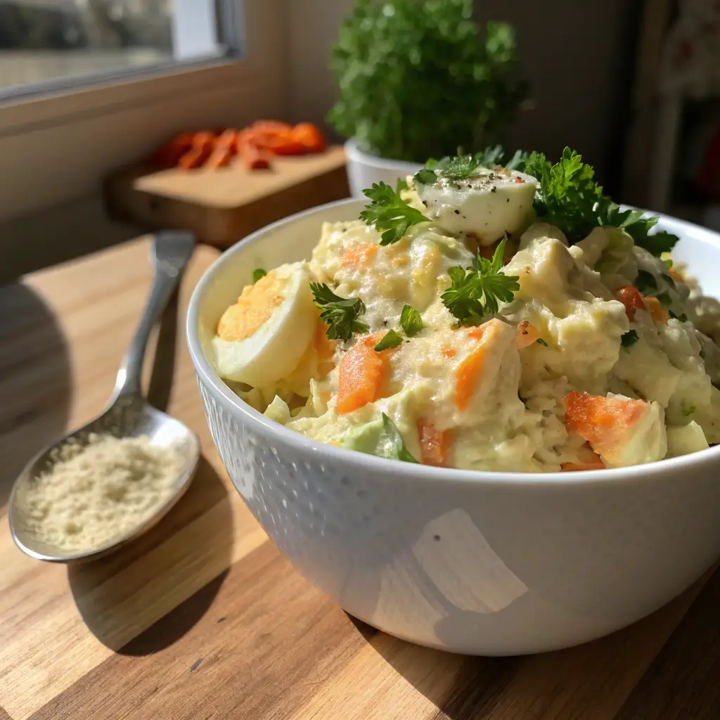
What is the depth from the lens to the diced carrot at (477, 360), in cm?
22.3
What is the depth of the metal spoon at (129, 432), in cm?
36.5
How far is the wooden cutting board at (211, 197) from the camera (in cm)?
67.8
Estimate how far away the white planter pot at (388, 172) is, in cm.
60.2
